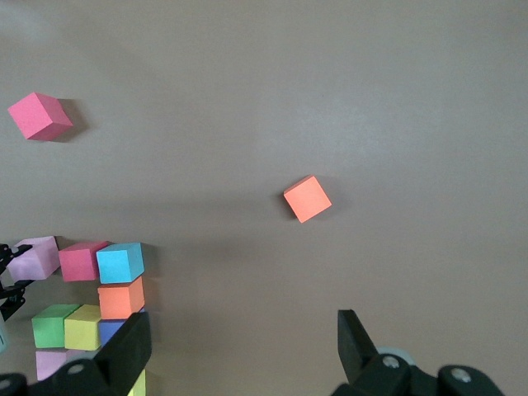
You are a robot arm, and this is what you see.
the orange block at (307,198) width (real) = 61 millimetres
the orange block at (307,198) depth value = 550 millimetres
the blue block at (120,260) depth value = 579 millimetres
